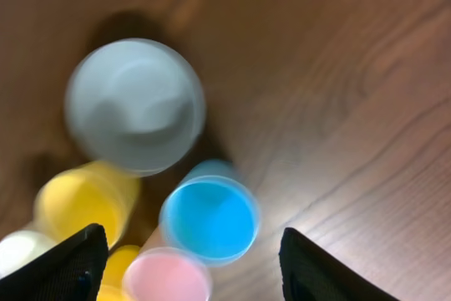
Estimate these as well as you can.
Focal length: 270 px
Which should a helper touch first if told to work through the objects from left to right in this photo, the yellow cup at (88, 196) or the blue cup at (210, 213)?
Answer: the yellow cup
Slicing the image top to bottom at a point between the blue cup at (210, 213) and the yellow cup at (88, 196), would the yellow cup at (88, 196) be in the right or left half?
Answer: left
